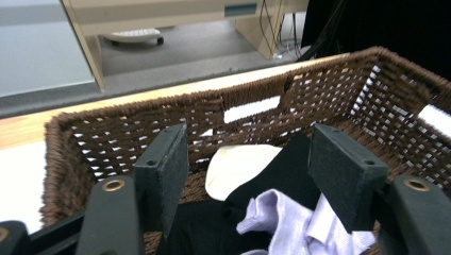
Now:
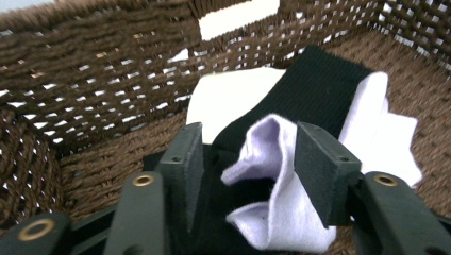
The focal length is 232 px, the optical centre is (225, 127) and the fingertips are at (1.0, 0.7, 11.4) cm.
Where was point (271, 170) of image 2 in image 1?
[270, 226]
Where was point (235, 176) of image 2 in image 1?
[246, 228]
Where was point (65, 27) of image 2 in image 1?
[141, 114]
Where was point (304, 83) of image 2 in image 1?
[294, 160]
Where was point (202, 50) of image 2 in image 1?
[223, 130]
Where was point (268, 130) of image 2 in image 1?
[269, 198]
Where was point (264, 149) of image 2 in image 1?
[266, 211]
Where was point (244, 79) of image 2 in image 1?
[250, 151]
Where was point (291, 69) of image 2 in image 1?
[285, 149]
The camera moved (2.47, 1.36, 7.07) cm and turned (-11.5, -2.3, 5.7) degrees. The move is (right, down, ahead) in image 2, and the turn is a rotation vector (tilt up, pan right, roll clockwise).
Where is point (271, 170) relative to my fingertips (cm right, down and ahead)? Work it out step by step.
In image 1: (270, 226)
Lens distortion: small
With the camera's turn undone = (270, 226) rotated by (11.5, 2.3, -5.7) degrees = (284, 170)
Disparity in x = 284 − 271 = 13 px
Pixels from centre = 284 − 225 = 59 px
Depth = (focal length × move right − pixels from centre × move ahead) / disparity = (232 × 2.47 − 59 × 7.07) / 13 = (573.04 − 417.13) / 13 = 155.91 / 13 = 12.0 cm
Right of the camera = (x − centre x) × depth / focal length = (271 − 225) × 12.0 / 232 = 2.4 cm
Down from the camera = (y − centre y) × depth / focal length = (170 − 127) × 12.0 / 232 = 2.2 cm
Offset = (right, down, depth) − fingertips = (2.4, 2.2, 12.0) − (1.0, 0.7, 11.4) = (1.4, 1.5, 0.6) cm
Between the fingers? maybe
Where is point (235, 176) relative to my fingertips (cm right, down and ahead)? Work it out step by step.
In image 1: (246, 228)
Lens distortion: small
With the camera's turn undone = (246, 228) rotated by (11.5, 2.3, -5.7) degrees = (261, 174)
Disparity in x = 261 − 235 = 26 px
Pixels from centre = 261 − 225 = 36 px
Depth = (focal length × move right − pixels from centre × move ahead) / disparity = (232 × 2.47 − 36 × 7.07) / 26 = (573.04 − 254.52) / 26 = 318.52 / 26 = 12.3 cm
Right of the camera = (x − centre x) × depth / focal length = (235 − 225) × 12.3 / 232 = 0.5 cm
Down from the camera = (y − centre y) × depth / focal length = (176 − 127) × 12.3 / 232 = 2.6 cm
Offset = (right, down, depth) − fingertips = (0.5, 2.6, 12.3) − (1.0, 0.7, 11.4) = (-0.5, 1.9, 0.9) cm
Between the fingers? no
